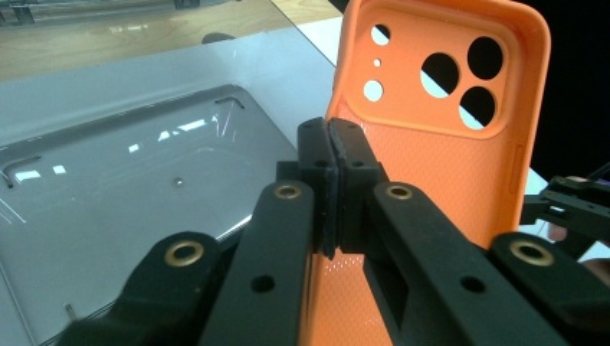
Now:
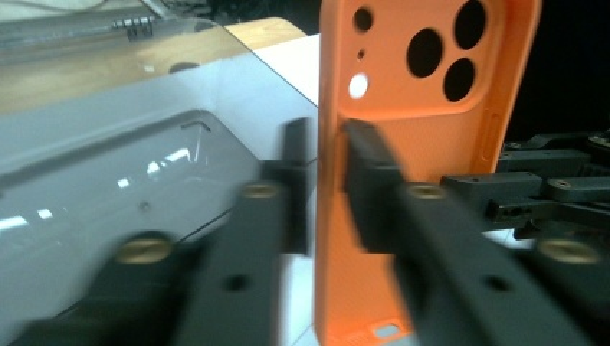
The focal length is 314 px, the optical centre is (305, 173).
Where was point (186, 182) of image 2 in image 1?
[218, 160]
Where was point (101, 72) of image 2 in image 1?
[135, 36]
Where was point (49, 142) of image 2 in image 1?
[84, 106]
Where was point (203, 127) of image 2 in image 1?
[237, 104]
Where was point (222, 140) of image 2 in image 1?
[255, 119]
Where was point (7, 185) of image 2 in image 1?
[44, 147]
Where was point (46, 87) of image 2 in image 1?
[81, 47]
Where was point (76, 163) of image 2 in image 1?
[111, 131]
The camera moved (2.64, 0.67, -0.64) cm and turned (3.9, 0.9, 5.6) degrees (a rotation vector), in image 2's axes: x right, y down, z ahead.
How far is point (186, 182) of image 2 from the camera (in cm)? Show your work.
Same point in image 1: (218, 160)
Lens distortion: small
Without the rotation = (218, 160) rotated by (-3.9, -0.9, -5.6) degrees = (213, 190)
Parallax in x = 213 - 186 = 27 px
Pixels from centre = 213 - 305 = -92 px
Depth = (focal length * move right - pixels from centre * move ahead) / parallax = (314 * 2.64 - (-92) * (-0.64)) / 27 = (828.96 - 58.88) / 27 = 770.08 / 27 = 28.5 cm
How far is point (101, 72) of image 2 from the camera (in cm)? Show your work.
Same point in image 1: (135, 36)
Lens distortion: small
Without the rotation = (135, 36) rotated by (-3.9, -0.9, -5.6) degrees = (122, 77)
Parallax in x = 122 - 101 = 21 px
Pixels from centre = 122 - 305 = -183 px
Depth = (focal length * move right - pixels from centre * move ahead) / parallax = (314 * 2.64 - (-183) * (-0.64)) / 21 = (828.96 - 117.12) / 21 = 711.84 / 21 = 33.9 cm
